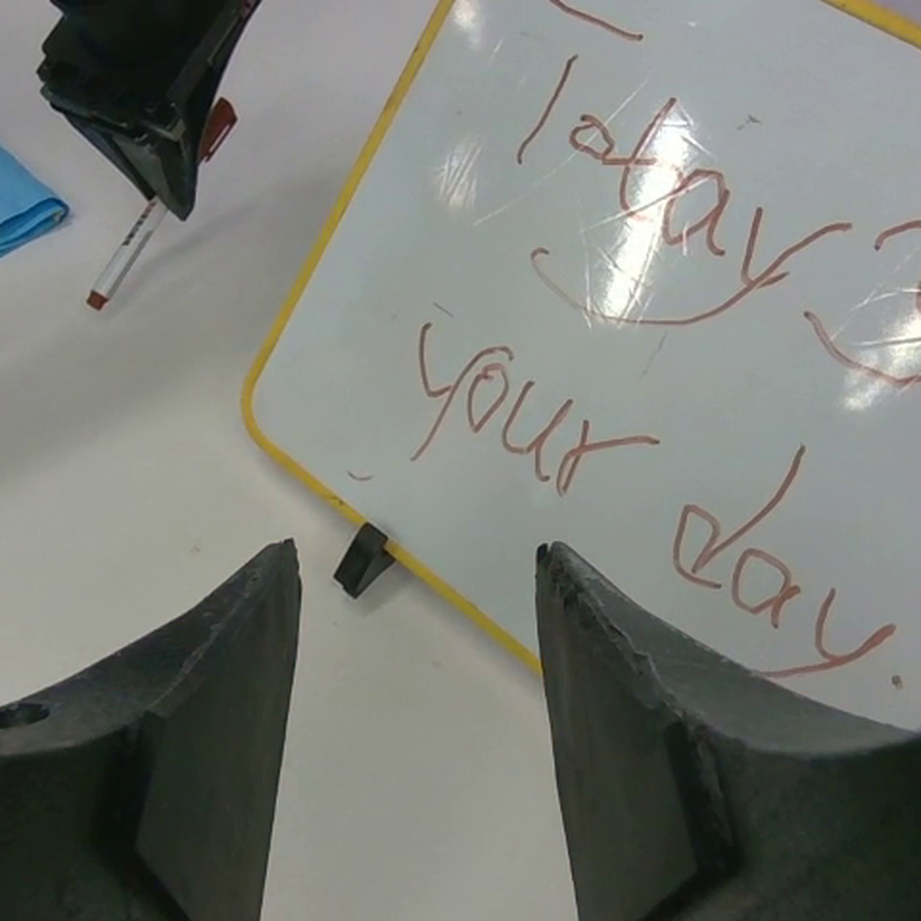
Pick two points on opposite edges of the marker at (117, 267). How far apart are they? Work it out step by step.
True size ≈ 6.9 cm
Edges: (91, 306), (160, 205)
Size in pixels = √((160 - 91)² + (306 - 205)²) = 122 px
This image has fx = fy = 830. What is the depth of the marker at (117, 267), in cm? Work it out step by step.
Distance = focal length × true size / size in pixels = 830 × 6.9 / 122 = 46.9 cm
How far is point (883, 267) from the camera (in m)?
0.289
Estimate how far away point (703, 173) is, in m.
0.310
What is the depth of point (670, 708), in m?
0.076
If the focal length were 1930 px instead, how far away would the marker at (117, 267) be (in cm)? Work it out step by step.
Distance = focal length × true size / size in pixels = 1930 × 6.9 / 122 = 109.2 cm
